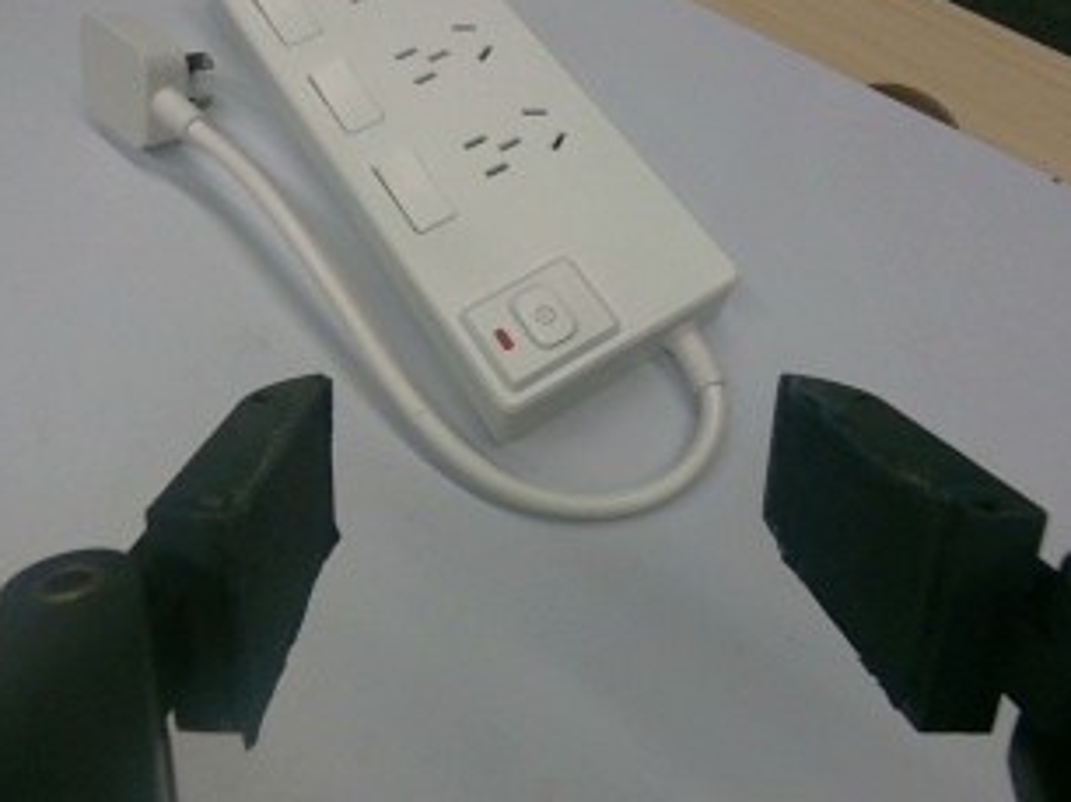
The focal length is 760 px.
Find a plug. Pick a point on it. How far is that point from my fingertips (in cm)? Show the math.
Where the fingertips would meet: pixel (541, 425), depth ≈ 11.2 cm
Plug: pixel (141, 64), depth ≈ 23.9 cm
Ahead = object depth − fingertip depth = 23.9 − 11.2 = 12.7 cm
Right of the fingertips ≈ -11.6 cm
Down from the fingertips ≈ -10.6 cm
Total distance = √(ahead² + right² + down²) = √(12.7² + (-11.6)² + (-10.6)²) = 20.2 cm
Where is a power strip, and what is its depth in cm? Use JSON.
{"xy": [551, 260], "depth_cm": 22.6}
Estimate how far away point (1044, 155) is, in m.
0.304
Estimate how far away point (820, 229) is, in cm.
26.4
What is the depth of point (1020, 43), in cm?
32.9
